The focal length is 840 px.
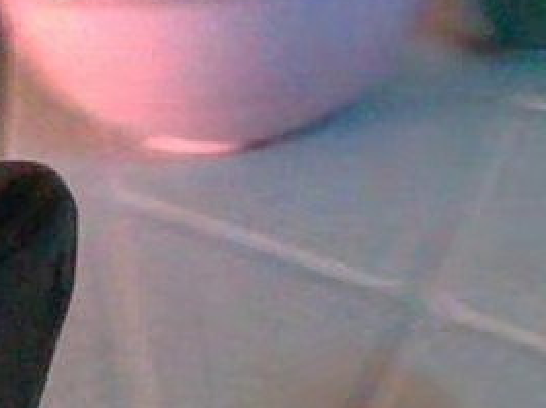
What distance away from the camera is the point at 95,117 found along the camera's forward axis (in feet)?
0.837

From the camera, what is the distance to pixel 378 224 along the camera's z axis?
22.3 cm

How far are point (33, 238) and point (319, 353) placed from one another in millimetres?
107

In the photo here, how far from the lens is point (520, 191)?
0.757 feet

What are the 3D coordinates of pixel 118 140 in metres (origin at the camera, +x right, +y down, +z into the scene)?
(-0.051, -0.021, 0.273)

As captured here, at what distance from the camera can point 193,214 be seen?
234mm

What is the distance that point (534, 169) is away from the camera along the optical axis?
24.0 cm

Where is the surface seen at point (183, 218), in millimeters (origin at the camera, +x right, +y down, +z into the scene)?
(-25, 4, 232)

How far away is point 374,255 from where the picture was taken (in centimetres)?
21.2

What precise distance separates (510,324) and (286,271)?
0.056 metres

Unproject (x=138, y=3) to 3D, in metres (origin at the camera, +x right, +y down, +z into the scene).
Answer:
(-0.033, -0.050, 0.204)

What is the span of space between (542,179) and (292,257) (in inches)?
3.08

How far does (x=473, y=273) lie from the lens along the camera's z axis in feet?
0.666

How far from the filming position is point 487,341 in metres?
0.183

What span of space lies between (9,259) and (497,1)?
25.1 centimetres

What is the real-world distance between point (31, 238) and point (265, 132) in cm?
16.6

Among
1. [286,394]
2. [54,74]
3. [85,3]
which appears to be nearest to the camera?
[286,394]

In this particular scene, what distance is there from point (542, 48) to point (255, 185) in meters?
0.128

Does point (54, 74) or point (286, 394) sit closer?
point (286, 394)

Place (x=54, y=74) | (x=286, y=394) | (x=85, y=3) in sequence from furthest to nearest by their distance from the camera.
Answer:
1. (x=54, y=74)
2. (x=85, y=3)
3. (x=286, y=394)

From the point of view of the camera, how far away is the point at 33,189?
0.301 ft

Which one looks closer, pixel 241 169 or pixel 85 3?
pixel 85 3
